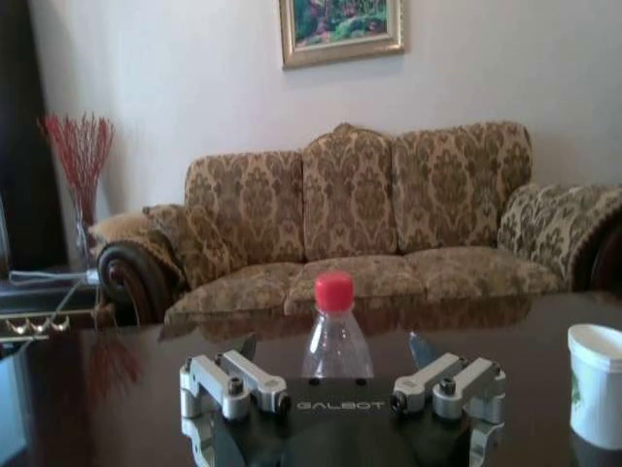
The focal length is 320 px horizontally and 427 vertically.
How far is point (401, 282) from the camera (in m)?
1.253
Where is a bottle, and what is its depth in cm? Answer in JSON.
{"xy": [337, 352], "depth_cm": 26.6}
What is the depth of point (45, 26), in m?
2.266
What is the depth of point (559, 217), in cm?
127.9
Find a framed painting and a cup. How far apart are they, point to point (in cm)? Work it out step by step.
Framed painting: pixel (323, 31), depth ≈ 206.4 cm
Cup: pixel (595, 345), depth ≈ 37.8 cm
Difference in the image plane ≈ 115.4 cm
Depth difference = 206.4 - 37.8 = 168.6 cm
Straight-line distance = √(difference in the image plane² + depth difference²) = √(115.4² + 168.6²) = 204.3 cm
